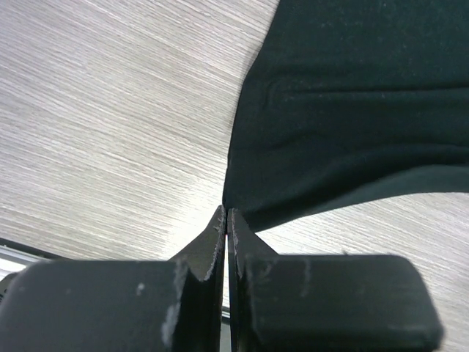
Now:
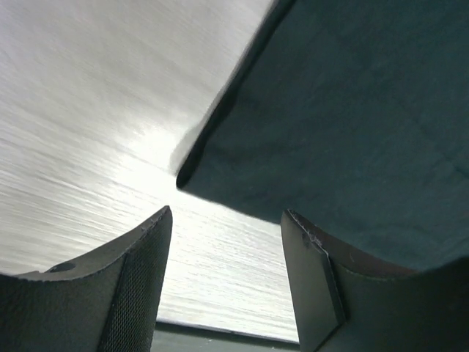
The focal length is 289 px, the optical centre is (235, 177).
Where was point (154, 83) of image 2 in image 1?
[174, 70]
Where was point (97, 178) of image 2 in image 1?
[141, 150]
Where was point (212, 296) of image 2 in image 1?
hidden
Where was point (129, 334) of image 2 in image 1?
on the gripper
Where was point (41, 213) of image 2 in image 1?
[103, 184]
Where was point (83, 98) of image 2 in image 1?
[128, 87]
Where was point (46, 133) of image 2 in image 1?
[106, 117]
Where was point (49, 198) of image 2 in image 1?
[108, 170]
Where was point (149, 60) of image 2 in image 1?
[169, 54]
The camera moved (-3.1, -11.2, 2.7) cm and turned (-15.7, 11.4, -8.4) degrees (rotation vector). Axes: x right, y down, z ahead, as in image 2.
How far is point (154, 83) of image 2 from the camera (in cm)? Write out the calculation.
In image 1: (174, 70)
Lens distortion: small
Corrected for the turn = (174, 70) rotated by (15.7, -11.4, 8.4) degrees = (121, -60)
Disparity in y = -60 - 83 = -143 px
Pixels from centre = -60 - 177 = -237 px
Depth = (focal length · move down - pixels from centre · move ahead) / disparity = (289 · (-11.2) - (-237) · 2.7) / (-143) = (-3236.8 - (-639.9)) / (-143) = -2596.9 / (-143) = 18.2 cm
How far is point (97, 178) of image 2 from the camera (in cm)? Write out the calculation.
In image 1: (141, 150)
Lens distortion: small
Corrected for the turn = (141, 150) rotated by (15.7, -11.4, 8.4) degrees = (74, 38)
Disparity in y = 38 - 178 = -140 px
Pixels from centre = 38 - 177 = -139 px
Depth = (focal length · move down - pixels from centre · move ahead) / disparity = (289 · (-11.2) - (-139) · 2.7) / (-140) = (-3236.8 - (-375.3)) / (-140) = -2861.5 / (-140) = 20.4 cm
